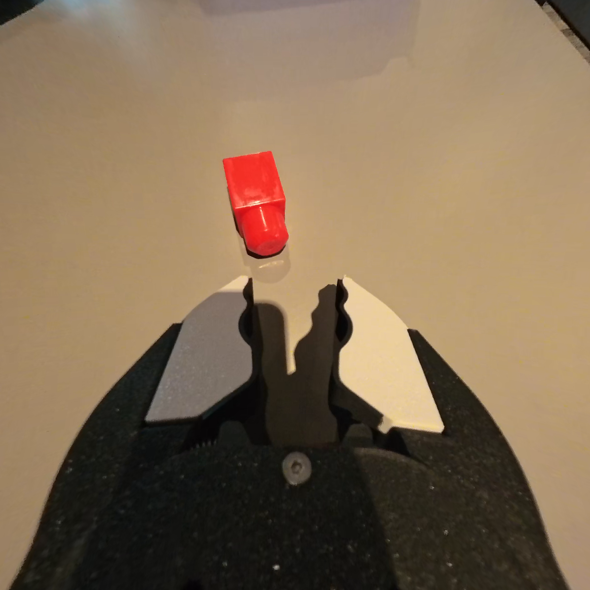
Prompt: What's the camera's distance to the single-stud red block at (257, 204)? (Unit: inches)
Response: approx. 5.6 inches

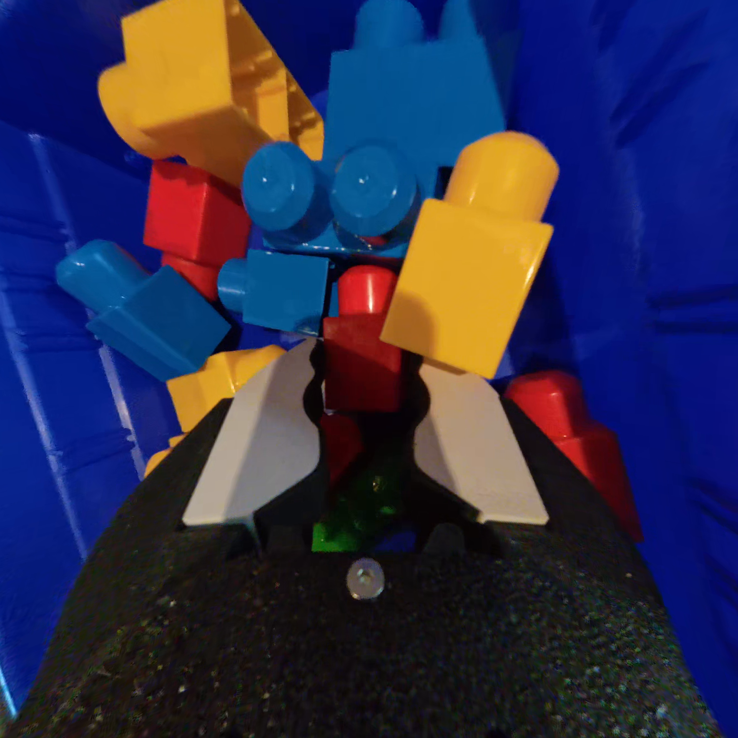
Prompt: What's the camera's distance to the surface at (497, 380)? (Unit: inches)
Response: approx. 5.4 inches

